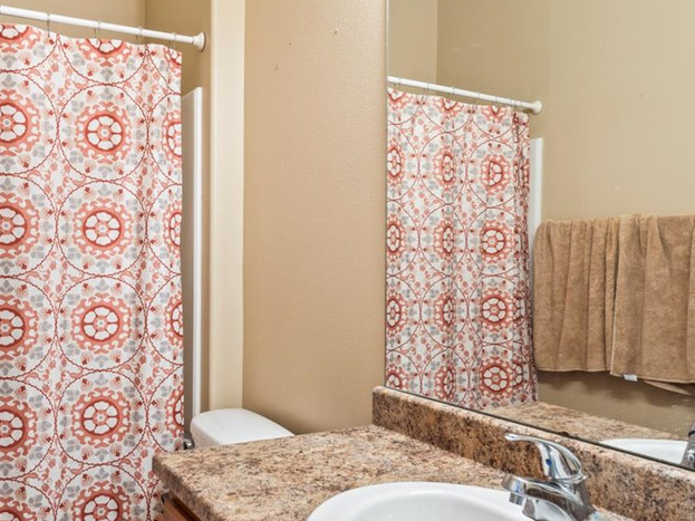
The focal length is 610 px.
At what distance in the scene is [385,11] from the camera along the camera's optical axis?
138cm

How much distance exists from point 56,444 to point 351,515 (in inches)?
50.6

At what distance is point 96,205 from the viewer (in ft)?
5.85

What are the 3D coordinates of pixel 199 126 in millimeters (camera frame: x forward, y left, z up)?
(1980, 496, 444)

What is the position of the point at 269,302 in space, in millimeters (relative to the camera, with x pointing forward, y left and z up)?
(1847, 244, -131)

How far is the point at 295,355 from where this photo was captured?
1713 millimetres

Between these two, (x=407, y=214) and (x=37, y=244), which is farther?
(x=37, y=244)

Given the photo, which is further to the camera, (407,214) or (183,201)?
(183,201)

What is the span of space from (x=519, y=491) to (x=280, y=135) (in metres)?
1.24

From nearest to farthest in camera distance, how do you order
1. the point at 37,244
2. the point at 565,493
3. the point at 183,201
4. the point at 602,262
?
the point at 565,493 → the point at 602,262 → the point at 37,244 → the point at 183,201

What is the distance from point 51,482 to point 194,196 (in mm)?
999

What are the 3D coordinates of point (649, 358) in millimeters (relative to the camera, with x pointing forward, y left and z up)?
(908, -422, -140)

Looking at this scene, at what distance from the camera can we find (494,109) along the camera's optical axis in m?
1.13

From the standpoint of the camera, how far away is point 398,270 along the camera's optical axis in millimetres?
1331

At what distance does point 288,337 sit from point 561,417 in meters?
0.89

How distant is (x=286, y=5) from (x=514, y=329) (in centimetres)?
118

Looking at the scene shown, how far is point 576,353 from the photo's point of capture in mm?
1013

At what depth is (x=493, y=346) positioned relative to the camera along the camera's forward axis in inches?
44.6

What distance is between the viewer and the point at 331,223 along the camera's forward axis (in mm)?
1567

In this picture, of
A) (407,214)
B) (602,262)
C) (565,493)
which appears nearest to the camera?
(565,493)

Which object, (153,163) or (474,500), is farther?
(153,163)

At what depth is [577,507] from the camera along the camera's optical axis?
31.1 inches

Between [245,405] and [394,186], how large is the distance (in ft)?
3.33
